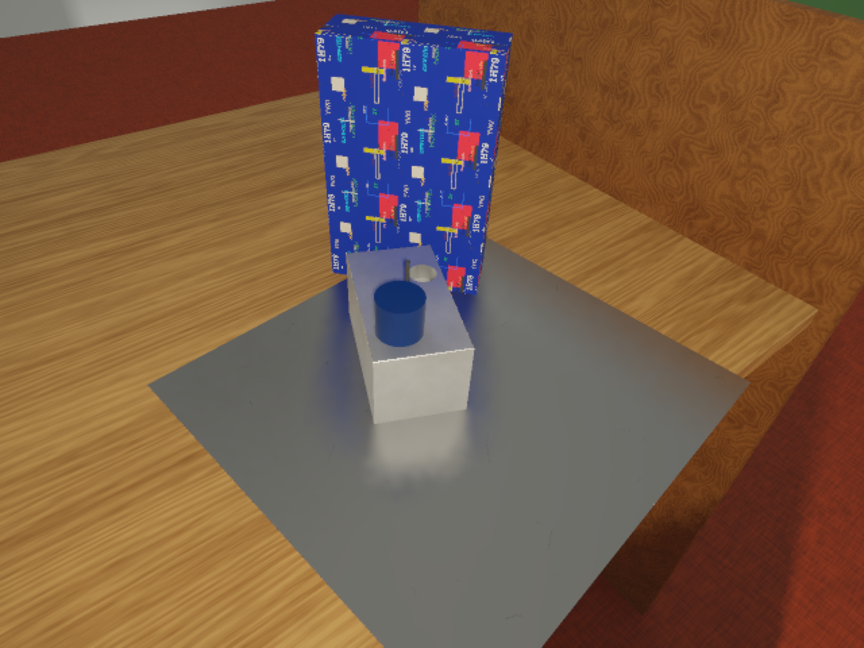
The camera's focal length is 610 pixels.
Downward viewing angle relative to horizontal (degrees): 42
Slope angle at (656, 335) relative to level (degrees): 1
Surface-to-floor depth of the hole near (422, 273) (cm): 1.6
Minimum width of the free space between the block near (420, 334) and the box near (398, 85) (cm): 2.7
